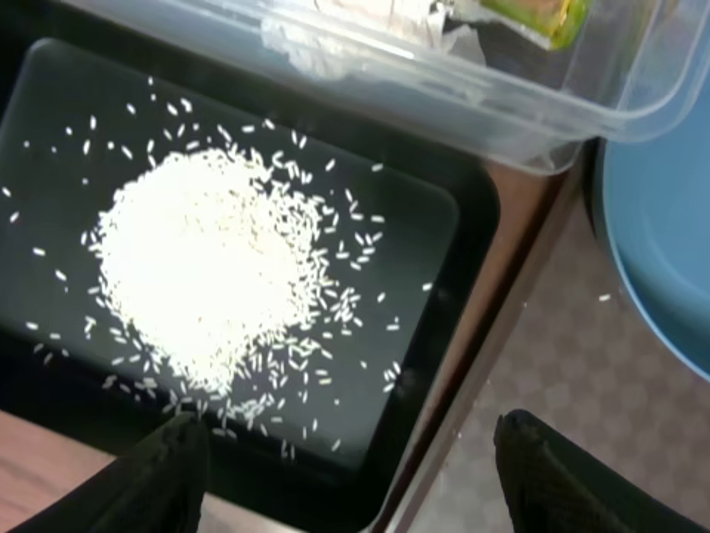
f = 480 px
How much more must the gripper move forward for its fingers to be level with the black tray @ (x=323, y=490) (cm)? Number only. 10.7
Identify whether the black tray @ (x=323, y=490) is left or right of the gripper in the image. left
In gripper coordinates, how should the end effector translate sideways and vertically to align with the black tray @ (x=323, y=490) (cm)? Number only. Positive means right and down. (-1.3, 14.8)
